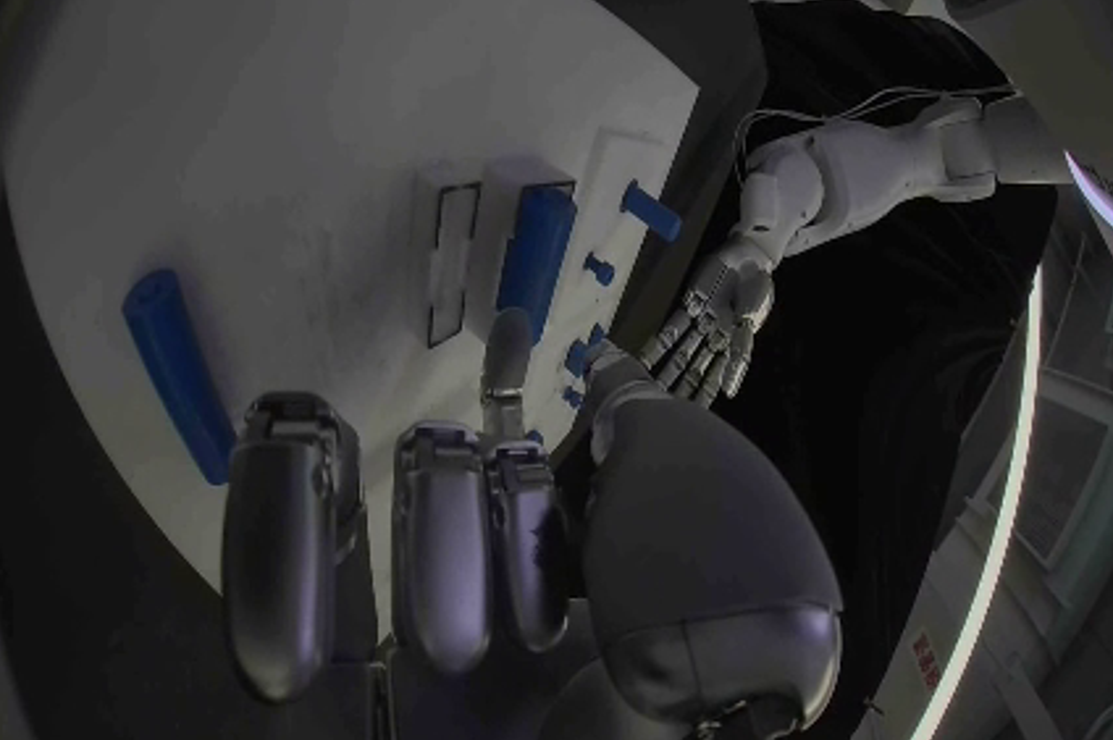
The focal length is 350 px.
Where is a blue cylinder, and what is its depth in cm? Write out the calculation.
Pixel: (547, 213)
Endpoints: (508, 254), (559, 268)
Apparent span = sqrt((559 - 508)**2 + (268 - 254)**2) = 53 px
True span ~ 2.2 cm
Depth = focal length * true span / apparent span = 350 * 2.2 / 53 = 14.5 cm
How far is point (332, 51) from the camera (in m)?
0.060
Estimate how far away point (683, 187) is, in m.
0.380
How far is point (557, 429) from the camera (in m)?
0.444
